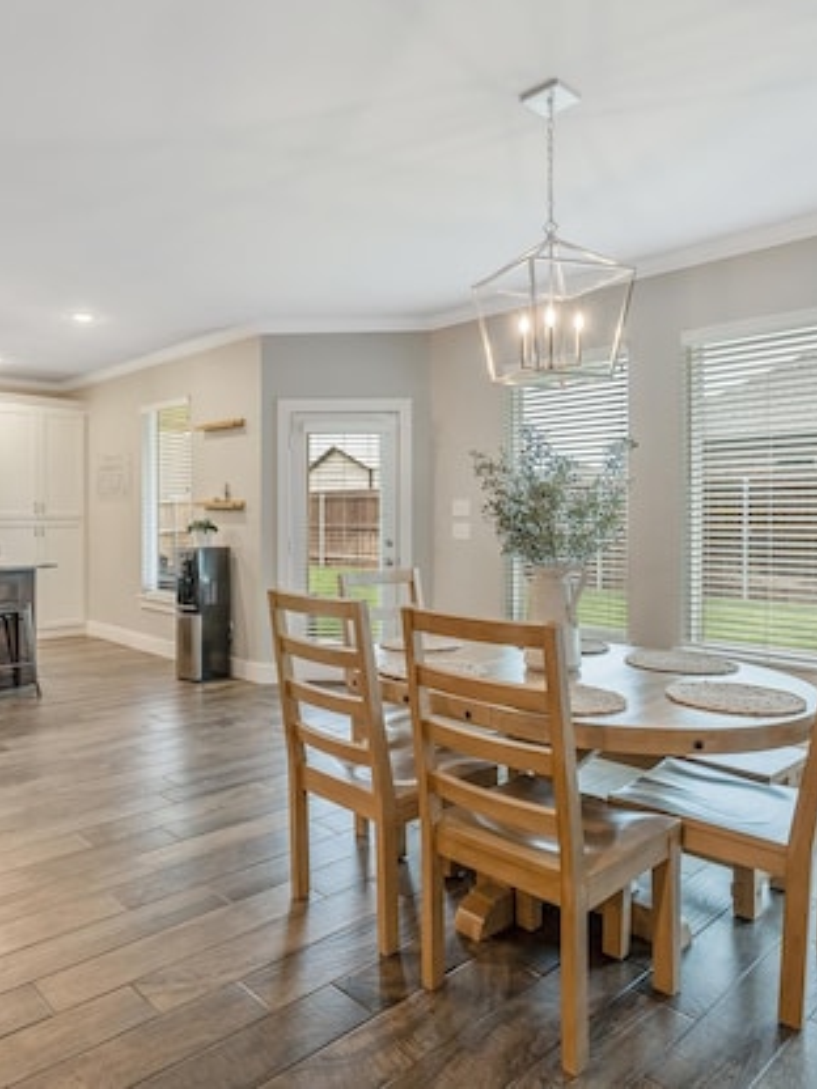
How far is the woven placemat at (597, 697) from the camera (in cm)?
212.5
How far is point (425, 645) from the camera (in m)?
3.01
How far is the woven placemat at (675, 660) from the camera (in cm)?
272.9
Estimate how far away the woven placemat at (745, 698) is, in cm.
218.2
